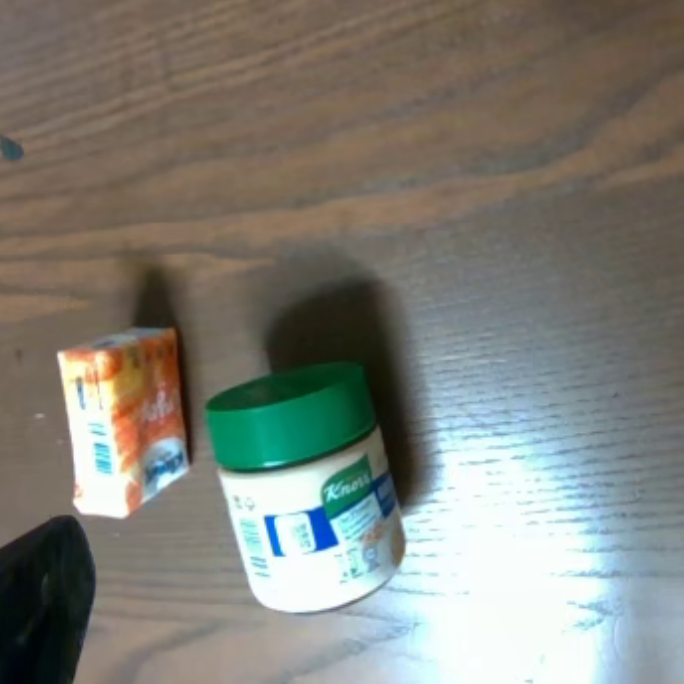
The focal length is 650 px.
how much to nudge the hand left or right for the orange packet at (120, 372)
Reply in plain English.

The horizontal offset in the image from the tool tip to the orange packet at (120, 372) is 121 mm to the left.

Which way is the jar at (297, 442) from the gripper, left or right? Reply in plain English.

From the hand's current position, the jar at (297, 442) is to the left.

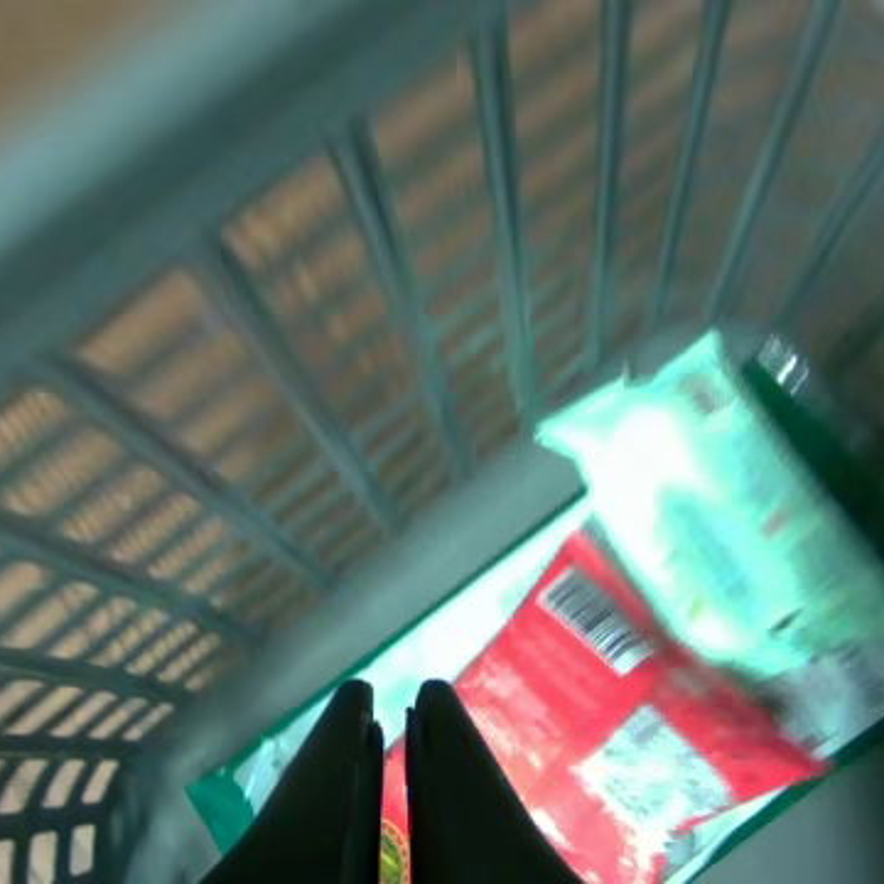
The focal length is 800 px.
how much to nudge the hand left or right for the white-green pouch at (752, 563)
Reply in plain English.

The horizontal offset in the image from the tool tip to the white-green pouch at (752, 563) is 134 mm to the right.

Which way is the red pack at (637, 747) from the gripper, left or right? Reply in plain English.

From the hand's current position, the red pack at (637, 747) is to the right.

